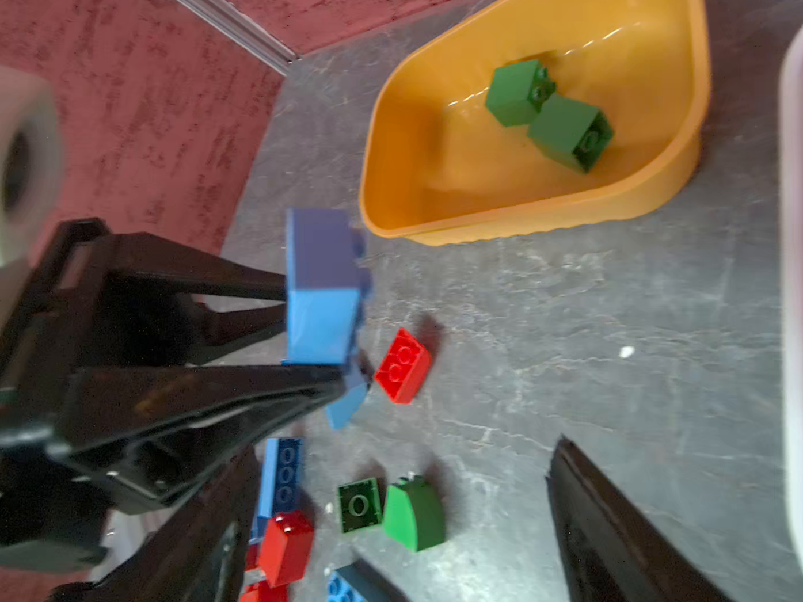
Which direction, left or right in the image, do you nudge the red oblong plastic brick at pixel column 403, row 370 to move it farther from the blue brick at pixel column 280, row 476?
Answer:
right
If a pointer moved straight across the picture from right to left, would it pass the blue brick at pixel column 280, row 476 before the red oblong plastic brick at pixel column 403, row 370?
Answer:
no
